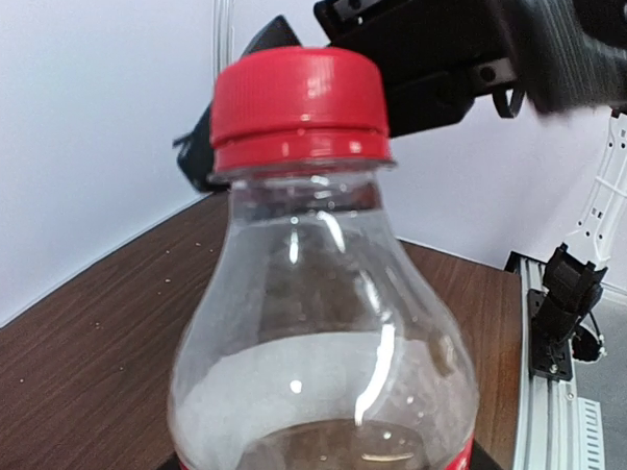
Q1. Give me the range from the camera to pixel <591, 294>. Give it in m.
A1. 0.351 meters

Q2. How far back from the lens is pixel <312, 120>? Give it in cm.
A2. 4.4 centimeters

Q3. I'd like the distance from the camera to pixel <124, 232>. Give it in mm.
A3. 632 millimeters

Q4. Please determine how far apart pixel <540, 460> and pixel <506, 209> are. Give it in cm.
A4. 46.9 centimeters

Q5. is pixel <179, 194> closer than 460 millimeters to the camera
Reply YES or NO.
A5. NO

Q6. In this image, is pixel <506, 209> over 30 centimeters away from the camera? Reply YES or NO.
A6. YES

